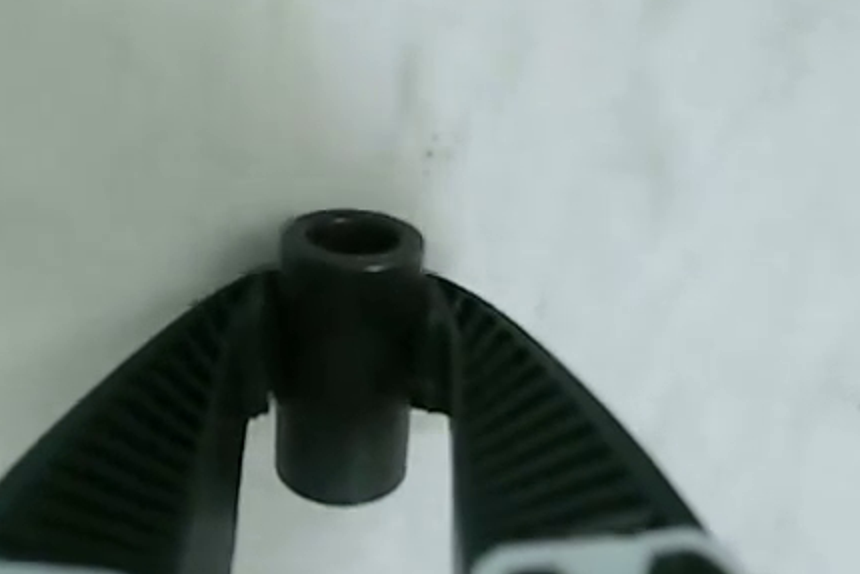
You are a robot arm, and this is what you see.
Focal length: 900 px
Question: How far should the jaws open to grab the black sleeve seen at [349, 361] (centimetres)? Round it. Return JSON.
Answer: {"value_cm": 2}

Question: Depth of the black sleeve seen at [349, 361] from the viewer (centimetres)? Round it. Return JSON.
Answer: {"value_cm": 12}

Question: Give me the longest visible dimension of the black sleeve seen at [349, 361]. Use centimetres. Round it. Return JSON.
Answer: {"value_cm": 4}

